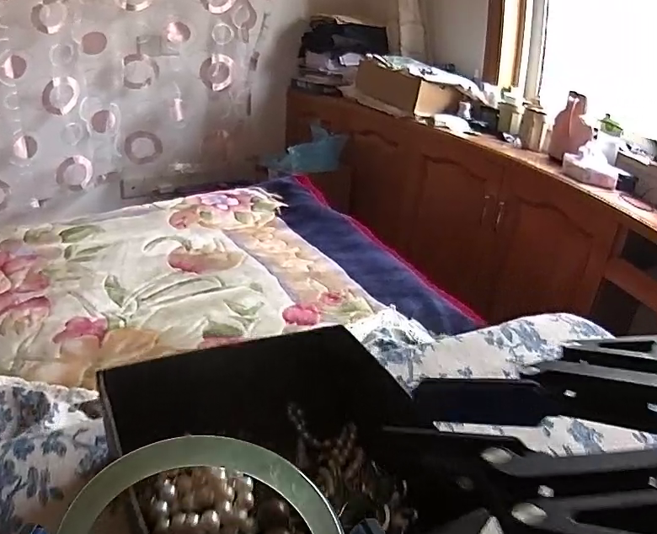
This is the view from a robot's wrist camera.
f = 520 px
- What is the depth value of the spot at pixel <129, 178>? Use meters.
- 1.97 m
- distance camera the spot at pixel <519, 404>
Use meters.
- 0.18 m
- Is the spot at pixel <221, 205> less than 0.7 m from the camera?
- no
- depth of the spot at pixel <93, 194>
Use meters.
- 1.90 m
